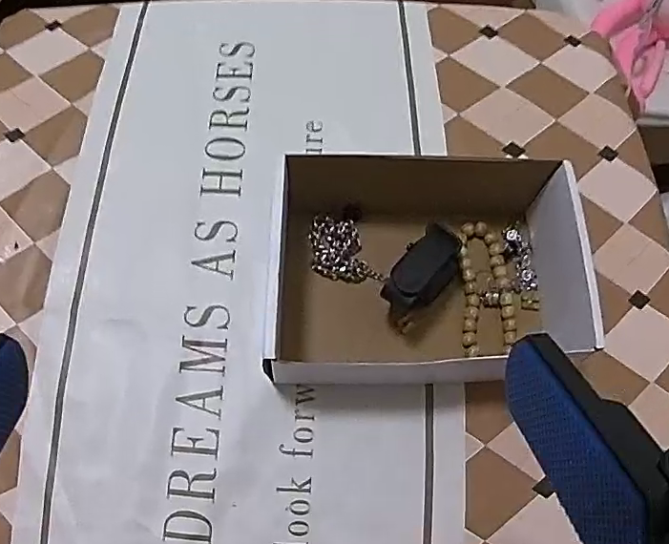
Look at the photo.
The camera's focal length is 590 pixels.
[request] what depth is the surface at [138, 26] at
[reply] 442 mm
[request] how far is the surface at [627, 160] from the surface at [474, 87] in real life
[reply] 139 mm
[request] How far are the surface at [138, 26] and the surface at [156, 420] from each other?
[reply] 322 mm
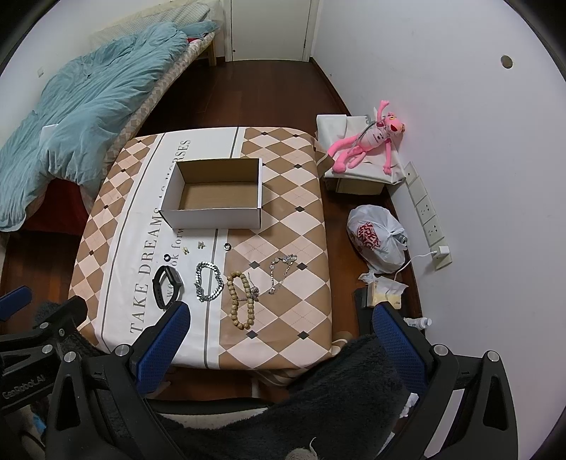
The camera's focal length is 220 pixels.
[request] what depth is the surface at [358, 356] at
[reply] 326 mm
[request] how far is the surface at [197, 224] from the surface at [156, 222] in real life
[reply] 105 mm
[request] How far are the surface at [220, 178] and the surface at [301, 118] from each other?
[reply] 1141 mm
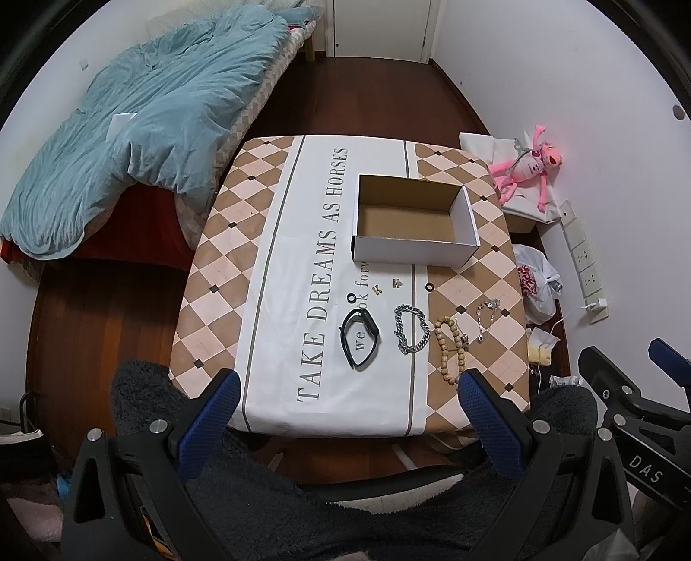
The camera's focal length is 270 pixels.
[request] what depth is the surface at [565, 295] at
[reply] 727 mm
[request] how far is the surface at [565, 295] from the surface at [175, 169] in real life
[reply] 1197 mm
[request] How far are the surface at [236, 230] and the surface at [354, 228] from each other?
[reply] 218 mm
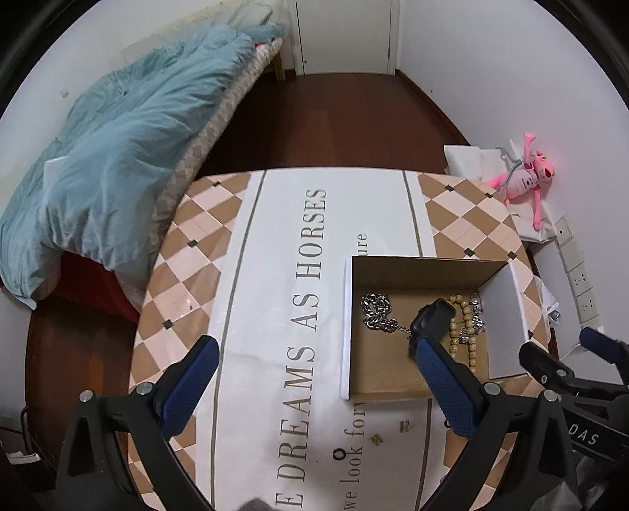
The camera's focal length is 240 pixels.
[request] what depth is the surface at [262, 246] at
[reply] 300 mm
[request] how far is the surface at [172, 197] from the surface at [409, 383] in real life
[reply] 497 mm
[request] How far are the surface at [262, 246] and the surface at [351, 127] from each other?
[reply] 1198 mm
